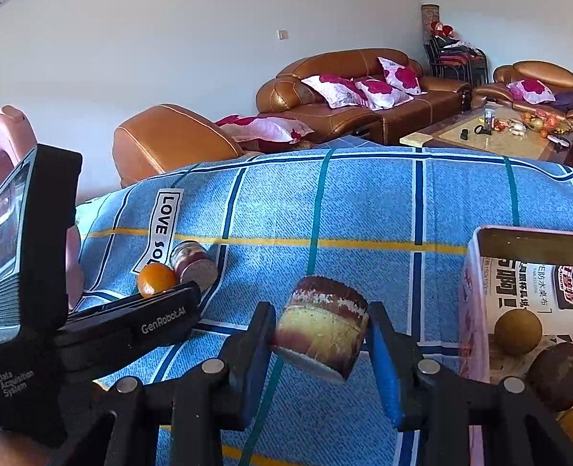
nearer of the spot at pixel <103, 140> and the box at <475, 282> ... the box at <475, 282>
distance from camera to the spot at pixel <338, 17> ... 8 ft
the spot at pixel <103, 140> to the spot at pixel <497, 14> dist ... 15 ft
farthest of the spot at pixel <371, 138> and the spot at pixel <292, 32> ... the spot at pixel <292, 32>
